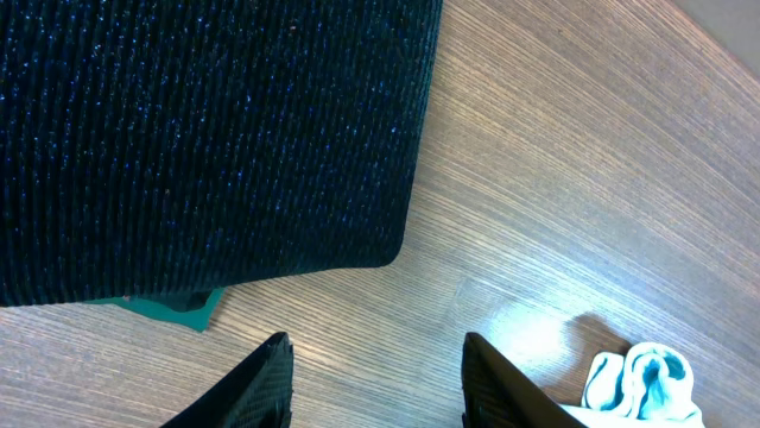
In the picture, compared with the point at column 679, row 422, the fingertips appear higher.
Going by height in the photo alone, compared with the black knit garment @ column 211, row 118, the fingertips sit lower.
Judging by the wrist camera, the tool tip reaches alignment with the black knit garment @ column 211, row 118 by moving up.
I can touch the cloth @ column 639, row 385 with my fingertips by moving 0.22 meters to the right, 0.20 meters down and 0.16 meters forward.
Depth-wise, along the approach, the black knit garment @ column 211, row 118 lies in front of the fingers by 0.03 meters.
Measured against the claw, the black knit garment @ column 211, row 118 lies left.
